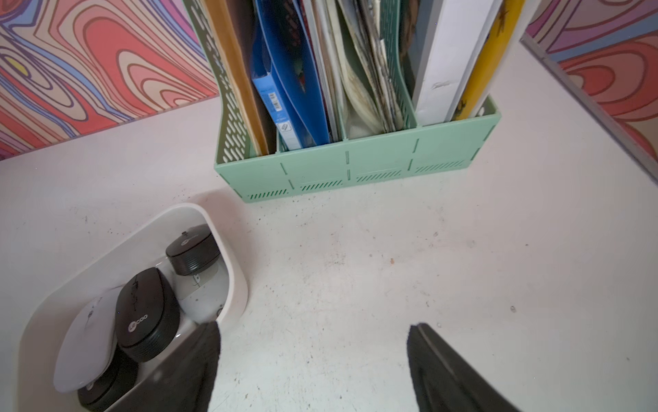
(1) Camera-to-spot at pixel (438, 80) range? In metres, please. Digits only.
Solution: 0.235
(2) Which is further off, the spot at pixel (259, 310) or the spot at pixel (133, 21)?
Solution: spot at pixel (133, 21)
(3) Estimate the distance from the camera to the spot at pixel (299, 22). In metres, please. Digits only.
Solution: 0.234
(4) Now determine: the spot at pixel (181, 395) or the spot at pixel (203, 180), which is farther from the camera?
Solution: spot at pixel (203, 180)
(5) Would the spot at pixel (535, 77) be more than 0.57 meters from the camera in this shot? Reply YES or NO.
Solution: NO
